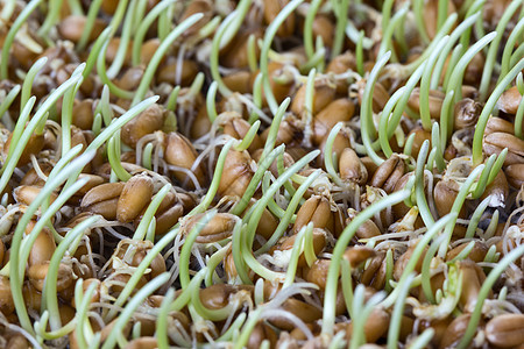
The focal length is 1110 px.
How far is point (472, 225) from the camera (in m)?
0.105
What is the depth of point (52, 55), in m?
0.129
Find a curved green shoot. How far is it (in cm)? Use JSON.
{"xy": [341, 249], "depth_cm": 9.4}
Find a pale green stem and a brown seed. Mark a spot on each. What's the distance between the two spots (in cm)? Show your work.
Pale green stem: pixel (19, 237), depth ≈ 9.6 cm
Brown seed: pixel (183, 158), depth ≈ 11.5 cm
Gap across the image ≈ 1.5 cm
Depth gap = 11.5 - 9.6 = 1.9 cm
Distance = sqrt(gap across the image^2 + depth gap^2) = sqrt(1.5^2 + 1.9^2) = 2.4 cm
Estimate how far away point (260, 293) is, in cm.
9.8
